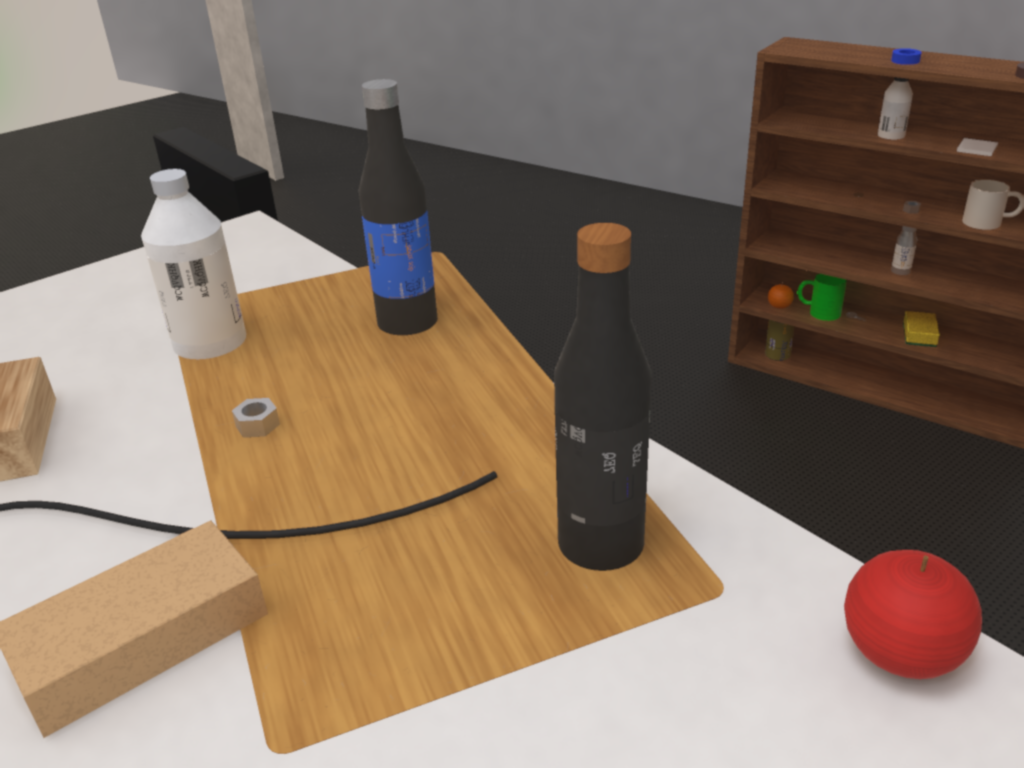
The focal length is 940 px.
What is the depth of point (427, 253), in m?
0.880
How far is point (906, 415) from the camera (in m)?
2.297
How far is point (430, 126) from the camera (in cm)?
408.9
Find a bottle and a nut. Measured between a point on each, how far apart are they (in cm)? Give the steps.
Bottle: pixel (395, 220), depth ≈ 84.3 cm
Nut: pixel (256, 417), depth ≈ 77.1 cm
Offset across the image ≈ 20.3 cm
Depth offset = 84.3 − 77.1 = 7.2 cm
Straight-line distance = √(offset across the image² + depth offset²) = √(20.3² + 7.2²) = 21.5 cm
